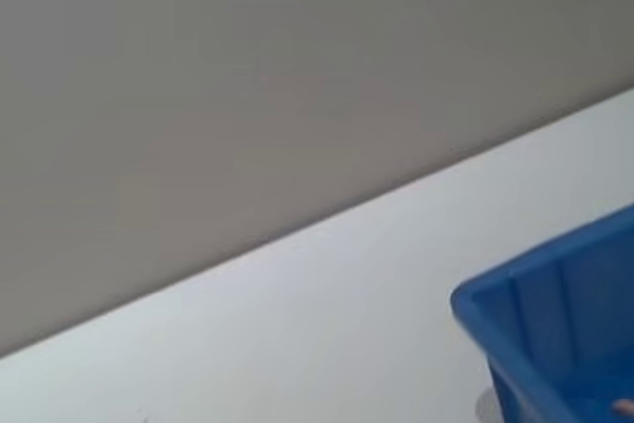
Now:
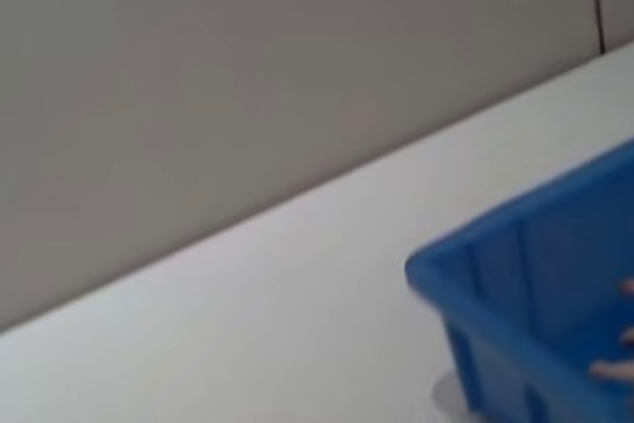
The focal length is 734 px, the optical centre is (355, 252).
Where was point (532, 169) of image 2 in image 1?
[601, 187]
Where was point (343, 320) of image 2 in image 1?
[403, 328]
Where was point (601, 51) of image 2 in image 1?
out of view
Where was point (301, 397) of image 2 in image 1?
[356, 400]
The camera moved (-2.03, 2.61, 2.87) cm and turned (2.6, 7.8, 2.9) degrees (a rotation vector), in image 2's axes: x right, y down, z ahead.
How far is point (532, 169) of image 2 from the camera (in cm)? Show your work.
In image 1: (601, 187)
Lens distortion: small
With the camera's turn undone = (601, 187) rotated by (-2.6, -7.8, -2.9) degrees = (491, 213)
Shift in y = 213 - 169 = 44 px
Pixels from centre = 213 - 252 = -39 px
Depth = (focal length * move down - pixels from centre * move ahead) / shift = (734 * 2.61 - (-39) * 2.87) / 44 = (1915.74 - (-111.93)) / 44 = 2027.67 / 44 = 46.1 cm
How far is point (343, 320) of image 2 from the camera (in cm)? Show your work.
In image 1: (403, 328)
Lens distortion: small
With the camera's turn undone = (403, 328) rotated by (-2.6, -7.8, -2.9) degrees = (308, 362)
Shift in y = 362 - 320 = 42 px
Pixels from centre = 362 - 252 = 110 px
Depth = (focal length * move down - pixels from centre * move ahead) / shift = (734 * 2.61 - 110 * 2.87) / 42 = (1915.74 - 315.7) / 42 = 1600.04 / 42 = 38.1 cm
